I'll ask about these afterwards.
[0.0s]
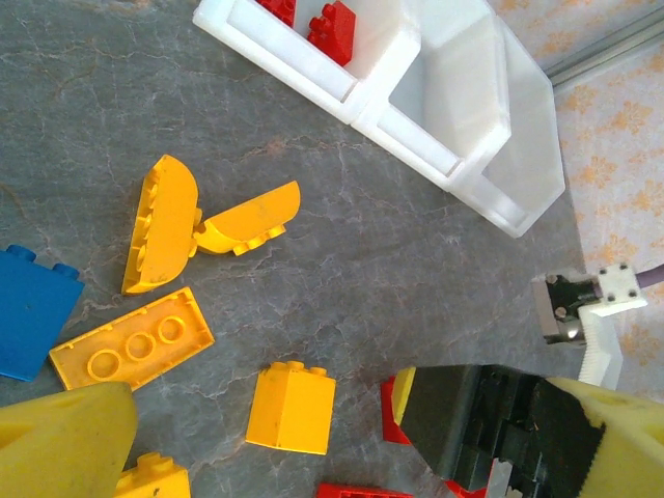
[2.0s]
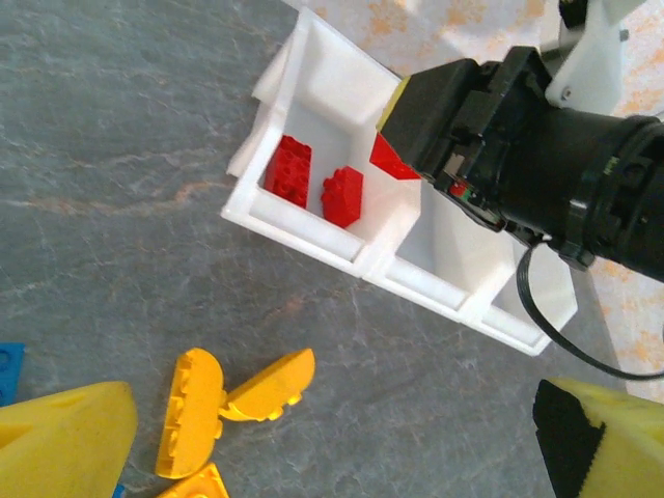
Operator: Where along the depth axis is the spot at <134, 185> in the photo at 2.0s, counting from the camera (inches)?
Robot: I'd say 10.6 inches.
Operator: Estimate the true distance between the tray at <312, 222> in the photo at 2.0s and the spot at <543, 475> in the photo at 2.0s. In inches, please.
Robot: Roughly 14.1 inches in a straight line.
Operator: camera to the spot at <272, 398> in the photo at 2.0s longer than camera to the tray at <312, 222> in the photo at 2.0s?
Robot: no
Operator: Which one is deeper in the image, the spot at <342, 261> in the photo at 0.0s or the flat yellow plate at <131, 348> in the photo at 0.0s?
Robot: It's the spot at <342, 261> in the photo at 0.0s.
